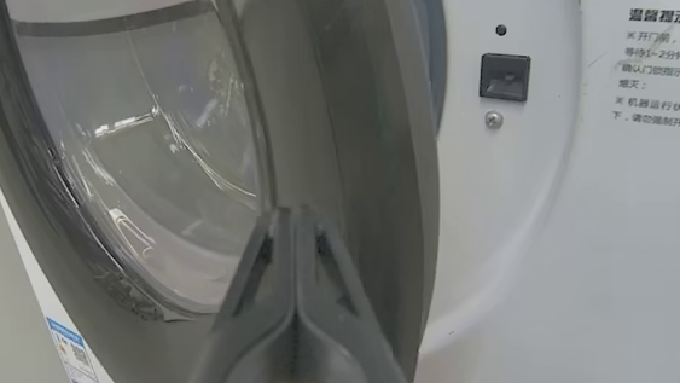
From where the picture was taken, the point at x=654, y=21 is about 0.210 m away.
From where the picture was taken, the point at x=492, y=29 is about 0.254 m away.
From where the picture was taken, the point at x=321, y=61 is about 0.120 m away.
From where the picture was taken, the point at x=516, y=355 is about 0.312 m away.
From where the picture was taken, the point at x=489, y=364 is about 0.322 m away.
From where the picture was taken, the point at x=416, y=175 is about 0.133 m away.
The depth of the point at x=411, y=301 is 0.149 m.
